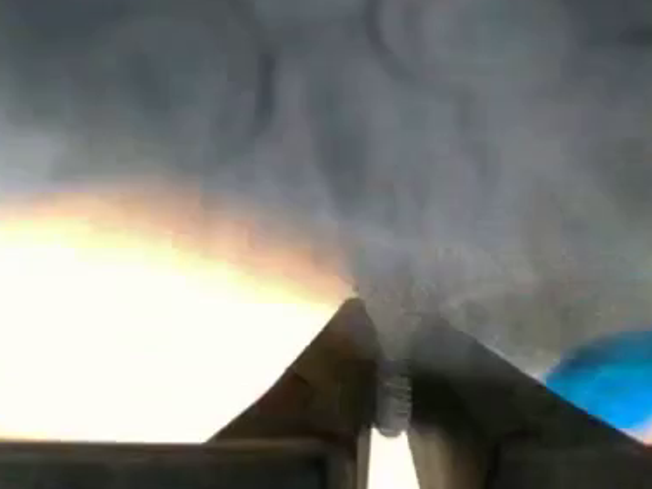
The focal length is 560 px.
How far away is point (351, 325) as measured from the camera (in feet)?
0.290

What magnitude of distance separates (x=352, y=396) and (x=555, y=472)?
0.024m

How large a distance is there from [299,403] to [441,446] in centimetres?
3.0

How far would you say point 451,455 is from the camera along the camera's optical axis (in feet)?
0.257

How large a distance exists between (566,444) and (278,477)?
0.033 m

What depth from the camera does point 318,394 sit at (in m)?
0.066

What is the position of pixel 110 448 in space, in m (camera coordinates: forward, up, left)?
(0.034, -0.012, 0.013)

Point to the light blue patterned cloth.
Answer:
[380, 323]

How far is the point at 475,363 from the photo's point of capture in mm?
75

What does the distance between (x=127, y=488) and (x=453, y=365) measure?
0.053 m

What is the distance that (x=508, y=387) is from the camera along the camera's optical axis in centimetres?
6.8

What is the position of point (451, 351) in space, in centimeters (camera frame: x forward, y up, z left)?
(8.0, -1.5, -1.8)

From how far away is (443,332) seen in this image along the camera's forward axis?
3.40 inches

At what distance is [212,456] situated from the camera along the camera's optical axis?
0.111ft

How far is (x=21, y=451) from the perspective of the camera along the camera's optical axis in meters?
0.034
